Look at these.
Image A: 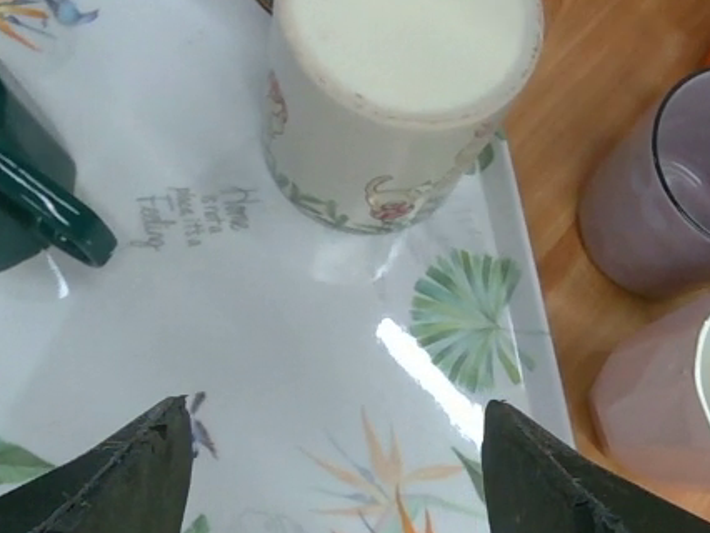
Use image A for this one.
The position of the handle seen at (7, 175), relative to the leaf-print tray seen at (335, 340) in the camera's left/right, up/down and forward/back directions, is 4.8 in left, 2.5 in up and 3.1 in back.
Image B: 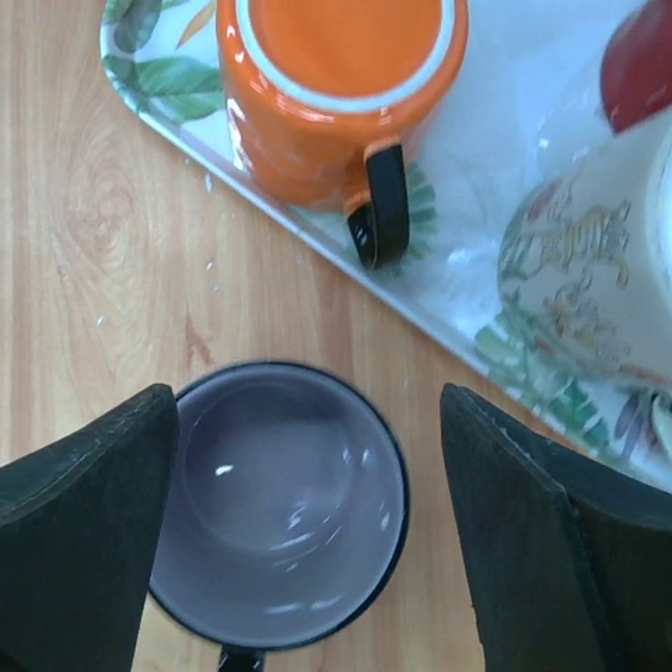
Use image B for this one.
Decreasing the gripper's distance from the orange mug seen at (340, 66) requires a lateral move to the right.
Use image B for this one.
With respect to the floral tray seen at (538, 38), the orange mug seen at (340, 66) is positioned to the left in the frame.
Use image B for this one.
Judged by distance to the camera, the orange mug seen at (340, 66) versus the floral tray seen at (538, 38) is closer.
